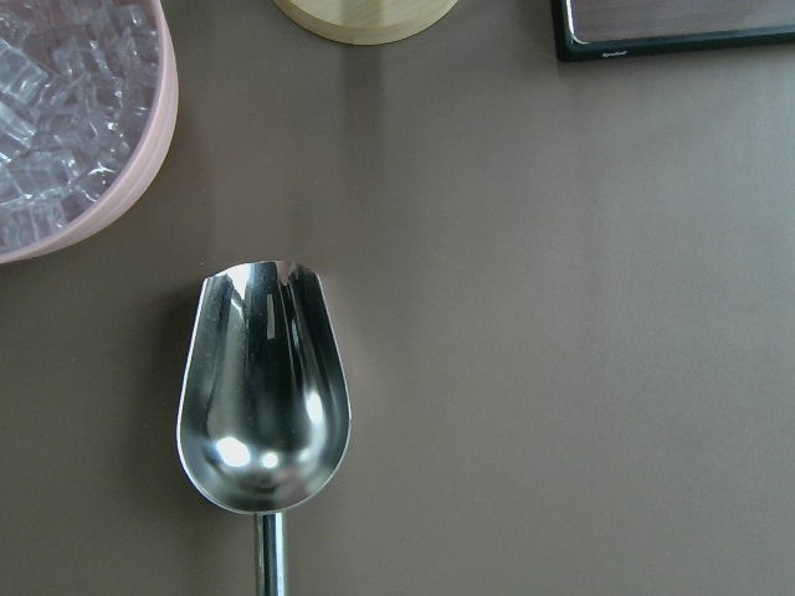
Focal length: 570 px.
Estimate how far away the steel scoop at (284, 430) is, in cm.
32.4
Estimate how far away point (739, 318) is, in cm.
36.9
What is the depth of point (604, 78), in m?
0.372
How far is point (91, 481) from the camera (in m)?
0.357
